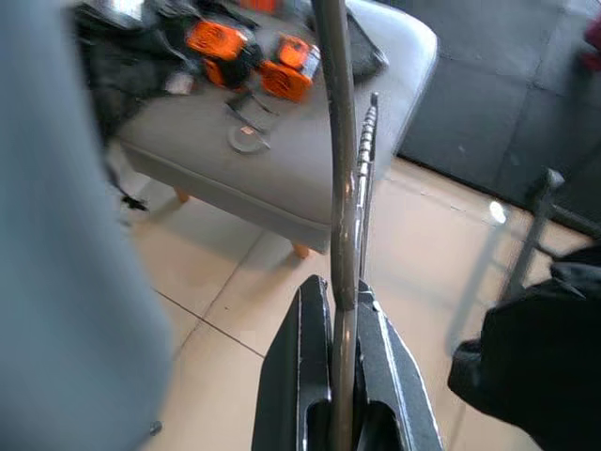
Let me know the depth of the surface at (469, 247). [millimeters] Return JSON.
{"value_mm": 915}
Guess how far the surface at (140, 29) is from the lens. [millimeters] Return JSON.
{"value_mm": 620}
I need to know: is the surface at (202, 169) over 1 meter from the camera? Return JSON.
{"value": false}
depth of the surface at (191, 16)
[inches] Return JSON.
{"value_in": 25.7}
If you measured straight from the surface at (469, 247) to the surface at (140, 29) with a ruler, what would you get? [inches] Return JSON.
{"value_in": 32.3}
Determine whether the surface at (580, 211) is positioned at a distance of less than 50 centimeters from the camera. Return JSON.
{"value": false}
